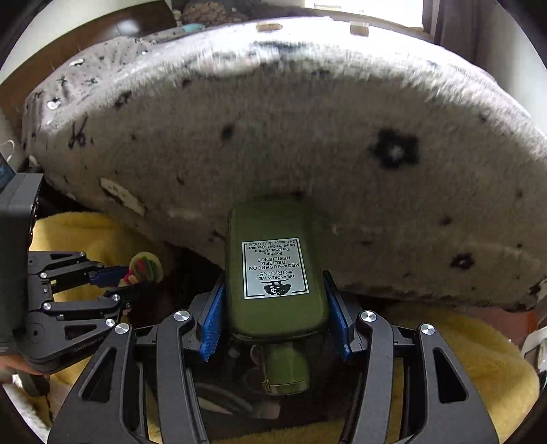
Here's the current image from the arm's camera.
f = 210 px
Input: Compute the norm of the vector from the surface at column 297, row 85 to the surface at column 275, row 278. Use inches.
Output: Approximately 4.2 inches
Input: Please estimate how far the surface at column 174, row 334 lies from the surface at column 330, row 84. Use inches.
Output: Approximately 5.5 inches
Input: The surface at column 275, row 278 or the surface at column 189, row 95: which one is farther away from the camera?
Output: The surface at column 189, row 95
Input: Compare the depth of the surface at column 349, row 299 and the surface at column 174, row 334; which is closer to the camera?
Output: The surface at column 174, row 334
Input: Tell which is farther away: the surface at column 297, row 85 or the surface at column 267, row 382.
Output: The surface at column 297, row 85
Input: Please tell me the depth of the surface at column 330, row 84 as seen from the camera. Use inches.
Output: Approximately 3.8 inches
